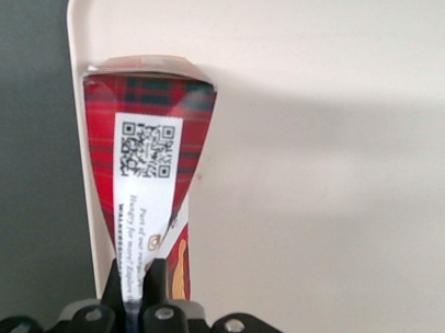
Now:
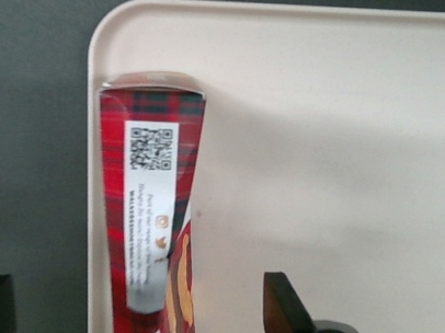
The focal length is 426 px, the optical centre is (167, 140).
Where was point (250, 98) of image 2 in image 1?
[243, 52]
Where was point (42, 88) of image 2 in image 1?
[23, 62]
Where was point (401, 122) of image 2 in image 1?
[410, 64]
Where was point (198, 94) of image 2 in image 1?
moved
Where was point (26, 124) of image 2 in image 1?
[11, 102]
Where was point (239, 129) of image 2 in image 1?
[234, 87]
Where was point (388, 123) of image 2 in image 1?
[395, 66]
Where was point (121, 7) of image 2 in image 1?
out of view
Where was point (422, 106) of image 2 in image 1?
[432, 45]
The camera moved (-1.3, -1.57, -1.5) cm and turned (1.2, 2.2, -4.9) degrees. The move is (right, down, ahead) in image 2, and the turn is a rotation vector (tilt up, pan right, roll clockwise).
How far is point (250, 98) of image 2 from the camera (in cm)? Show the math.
Same point in image 1: (243, 52)
Lens distortion: small
Corrected for the turn = (243, 52) rotated by (-1.2, -2.2, 4.9) degrees = (233, 68)
Shift in y = 68 - 98 = -30 px
Pixels from centre = 68 - 140 = -72 px
Depth = (focal length · move down - pixels from centre · move ahead) / shift = (426 · (-1.57) - (-72) · (-1.5)) / (-30) = (-668.82 - 108) / (-30) = -776.82 / (-30) = 25.9 cm
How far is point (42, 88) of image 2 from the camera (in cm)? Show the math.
Same point in image 1: (23, 62)
Lens distortion: small
Corrected for the turn = (23, 62) rotated by (-1.2, -2.2, 4.9) degrees = (12, 57)
Shift in y = 57 - 88 = -31 px
Pixels from centre = 57 - 140 = -83 px
Depth = (focal length · move down - pixels from centre · move ahead) / shift = (426 · (-1.57) - (-83) · (-1.5)) / (-31) = (-668.82 - 124.5) / (-31) = -793.32 / (-31) = 25.6 cm
